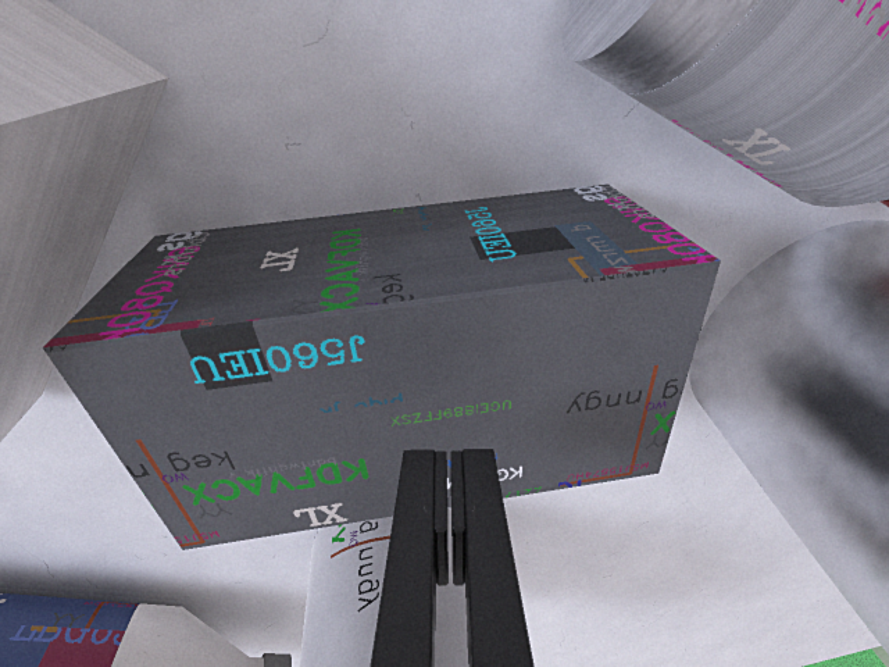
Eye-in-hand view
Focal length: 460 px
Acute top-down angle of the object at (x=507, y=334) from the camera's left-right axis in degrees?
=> about 4°
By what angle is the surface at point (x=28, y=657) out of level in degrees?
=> about 84°
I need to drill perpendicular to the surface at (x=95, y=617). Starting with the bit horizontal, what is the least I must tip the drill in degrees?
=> about 27°
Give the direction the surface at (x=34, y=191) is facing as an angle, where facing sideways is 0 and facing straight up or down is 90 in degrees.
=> about 0°
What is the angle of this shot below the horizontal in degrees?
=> about 55°
